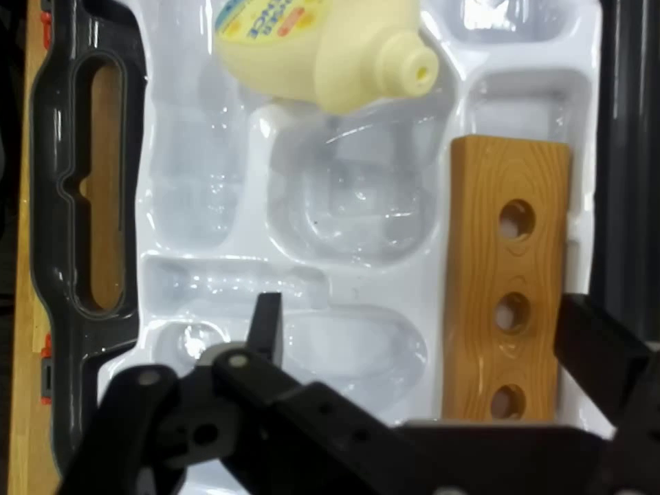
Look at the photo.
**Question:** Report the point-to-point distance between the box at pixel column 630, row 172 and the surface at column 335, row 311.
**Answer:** 11.1 centimetres

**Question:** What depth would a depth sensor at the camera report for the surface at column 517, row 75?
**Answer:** 16.9 centimetres

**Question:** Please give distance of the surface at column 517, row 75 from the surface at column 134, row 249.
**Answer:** 14.9 centimetres

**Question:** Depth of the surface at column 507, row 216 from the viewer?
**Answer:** 16.7 centimetres

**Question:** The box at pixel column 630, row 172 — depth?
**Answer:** 16.9 centimetres

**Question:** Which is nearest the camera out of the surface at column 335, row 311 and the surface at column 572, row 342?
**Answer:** the surface at column 572, row 342

